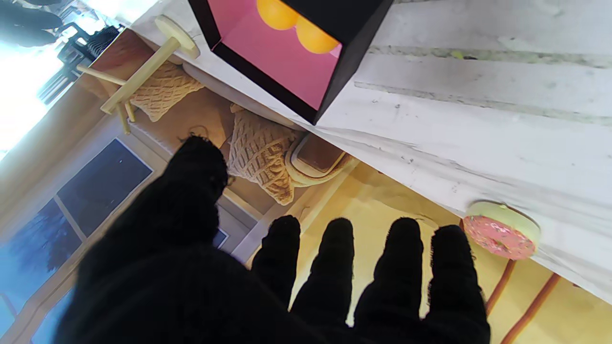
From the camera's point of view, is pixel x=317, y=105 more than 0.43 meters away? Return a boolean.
false
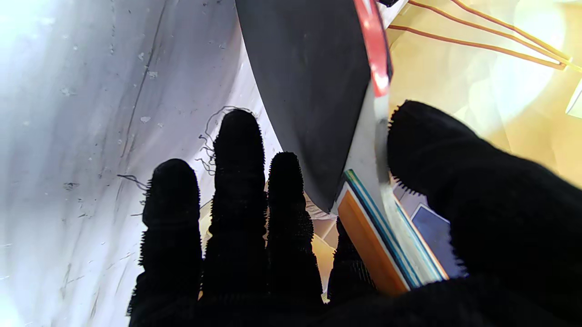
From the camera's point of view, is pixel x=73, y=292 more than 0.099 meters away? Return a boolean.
true
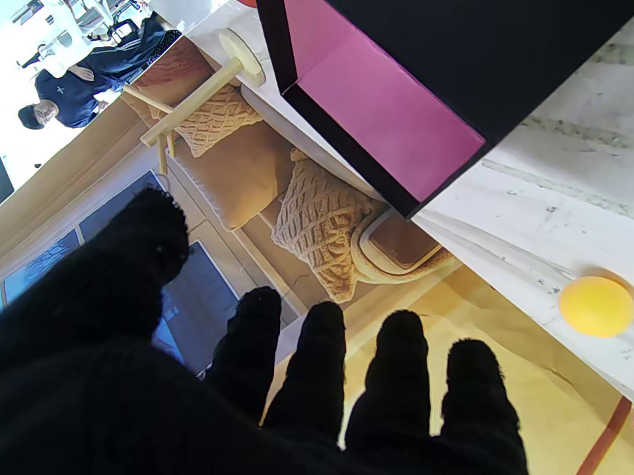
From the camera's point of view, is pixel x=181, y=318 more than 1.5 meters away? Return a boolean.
false
